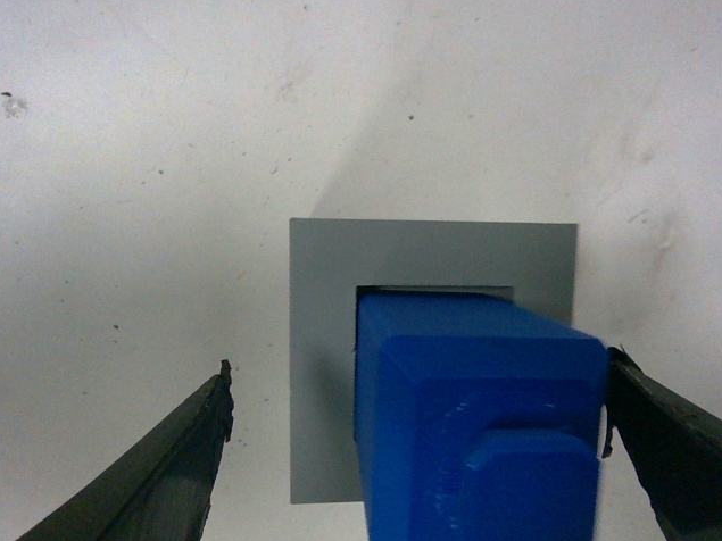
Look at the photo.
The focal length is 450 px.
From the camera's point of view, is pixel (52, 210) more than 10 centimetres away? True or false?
true
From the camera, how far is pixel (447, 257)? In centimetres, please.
Around 14.4 centimetres.
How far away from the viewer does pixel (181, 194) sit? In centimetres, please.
It's about 20.4 centimetres away.
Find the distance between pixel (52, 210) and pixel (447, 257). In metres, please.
That's roughly 0.175 metres.
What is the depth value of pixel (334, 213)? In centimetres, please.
It's 21.1 centimetres away.
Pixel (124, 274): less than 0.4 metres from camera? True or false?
true
